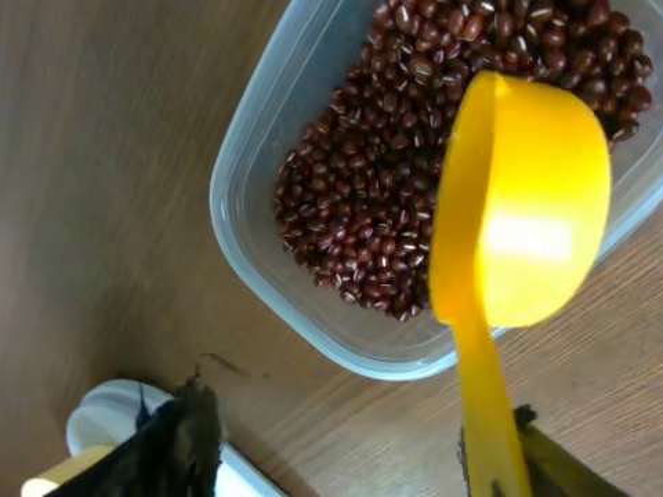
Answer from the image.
The yellow long-handled plastic scoop at (x=524, y=207) sits 2.3 inches from the gripper's fingertips.
